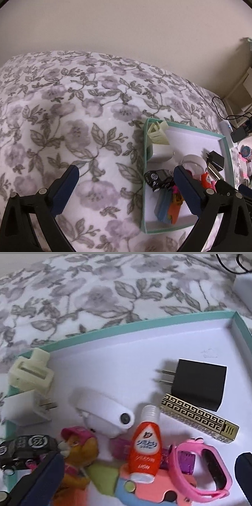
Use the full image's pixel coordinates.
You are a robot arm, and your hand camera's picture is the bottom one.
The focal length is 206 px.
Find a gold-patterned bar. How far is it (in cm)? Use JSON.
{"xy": [199, 418], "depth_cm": 18.9}
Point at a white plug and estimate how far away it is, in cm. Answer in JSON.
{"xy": [27, 410], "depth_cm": 18.7}
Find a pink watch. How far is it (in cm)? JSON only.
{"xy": [202, 468], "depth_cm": 19.0}
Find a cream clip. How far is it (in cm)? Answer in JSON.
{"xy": [31, 371], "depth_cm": 21.3}
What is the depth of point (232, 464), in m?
0.188
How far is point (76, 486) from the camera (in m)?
0.167
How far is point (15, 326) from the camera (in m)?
0.289
